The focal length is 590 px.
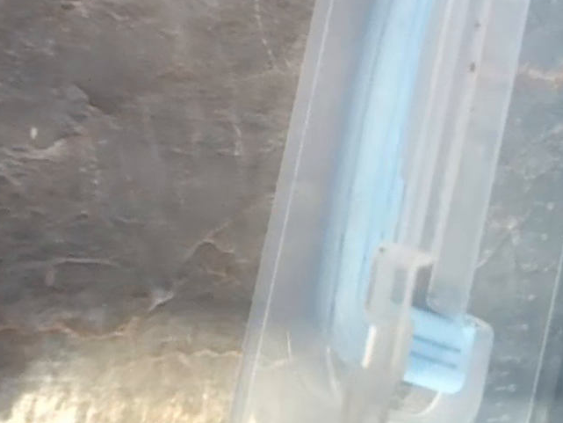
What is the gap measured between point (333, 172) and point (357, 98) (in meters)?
0.019

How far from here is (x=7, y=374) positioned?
114mm

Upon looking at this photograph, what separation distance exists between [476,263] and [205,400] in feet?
0.313

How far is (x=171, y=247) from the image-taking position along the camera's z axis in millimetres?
129

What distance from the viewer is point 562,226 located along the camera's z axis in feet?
0.696

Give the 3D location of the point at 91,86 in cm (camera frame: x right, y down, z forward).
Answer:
(-3.7, -2.3, 11.3)

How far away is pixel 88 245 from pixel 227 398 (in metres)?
0.051

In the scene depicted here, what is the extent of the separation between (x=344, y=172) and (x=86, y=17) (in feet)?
0.237

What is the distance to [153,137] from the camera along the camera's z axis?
0.399 feet

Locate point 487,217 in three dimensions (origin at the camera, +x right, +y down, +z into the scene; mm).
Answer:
(64, 1, 187)

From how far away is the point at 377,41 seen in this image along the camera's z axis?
151mm

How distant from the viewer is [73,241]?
0.116 meters

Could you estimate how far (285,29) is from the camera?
0.443 feet

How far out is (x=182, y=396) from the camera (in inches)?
5.39

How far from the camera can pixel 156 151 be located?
0.403 ft

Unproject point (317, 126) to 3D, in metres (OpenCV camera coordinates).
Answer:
(0.009, -0.020, 0.145)
